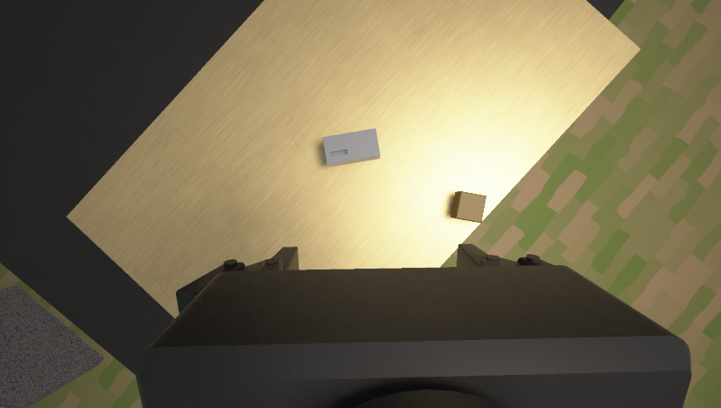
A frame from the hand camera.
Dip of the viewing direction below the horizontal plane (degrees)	89
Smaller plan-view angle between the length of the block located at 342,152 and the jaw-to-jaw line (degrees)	9
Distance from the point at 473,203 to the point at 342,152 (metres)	0.172
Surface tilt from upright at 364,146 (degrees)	90
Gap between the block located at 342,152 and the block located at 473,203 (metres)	0.107
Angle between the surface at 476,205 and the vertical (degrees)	90
